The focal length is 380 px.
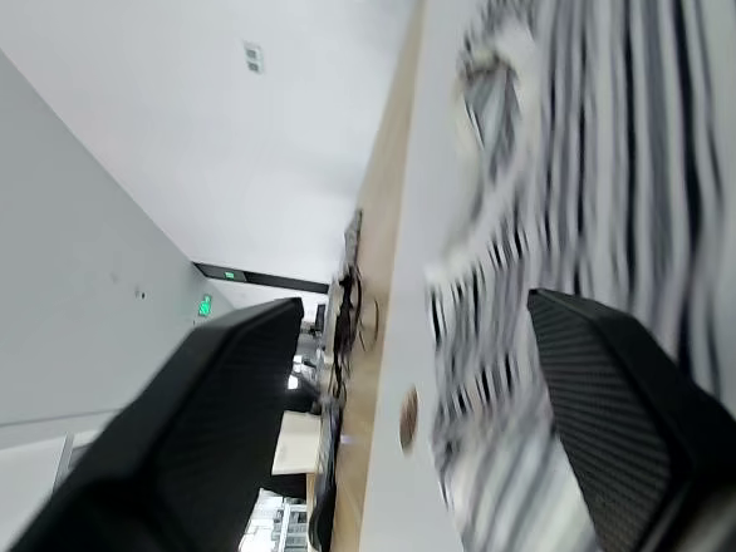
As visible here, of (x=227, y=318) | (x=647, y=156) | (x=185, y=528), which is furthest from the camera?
(x=647, y=156)

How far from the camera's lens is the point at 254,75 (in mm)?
1287

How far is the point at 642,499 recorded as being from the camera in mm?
55

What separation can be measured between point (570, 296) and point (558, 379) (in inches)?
0.75

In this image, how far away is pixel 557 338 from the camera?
82mm

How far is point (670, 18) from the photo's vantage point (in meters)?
0.110

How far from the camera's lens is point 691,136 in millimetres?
95

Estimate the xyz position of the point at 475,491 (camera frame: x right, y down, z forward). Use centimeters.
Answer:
(4.8, 9.6, 16.4)

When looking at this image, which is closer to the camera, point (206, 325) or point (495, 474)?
point (206, 325)

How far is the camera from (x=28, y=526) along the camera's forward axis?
0.131ft

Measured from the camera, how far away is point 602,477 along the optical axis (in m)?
0.066

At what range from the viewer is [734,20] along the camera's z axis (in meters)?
0.088

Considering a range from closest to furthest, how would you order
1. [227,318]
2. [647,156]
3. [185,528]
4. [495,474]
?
[185,528] → [227,318] → [647,156] → [495,474]

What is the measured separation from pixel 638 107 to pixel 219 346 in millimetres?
137

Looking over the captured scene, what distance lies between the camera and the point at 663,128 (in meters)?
0.105

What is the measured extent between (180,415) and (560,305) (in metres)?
0.074

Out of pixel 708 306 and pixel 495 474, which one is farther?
pixel 495 474

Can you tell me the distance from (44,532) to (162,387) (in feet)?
0.072

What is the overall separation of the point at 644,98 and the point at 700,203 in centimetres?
4.5

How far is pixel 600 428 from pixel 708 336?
0.039m

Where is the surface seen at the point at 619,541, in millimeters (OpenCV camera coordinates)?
(42, 44, 60)

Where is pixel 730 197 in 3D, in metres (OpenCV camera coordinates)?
(0.082, -0.018, 0.082)
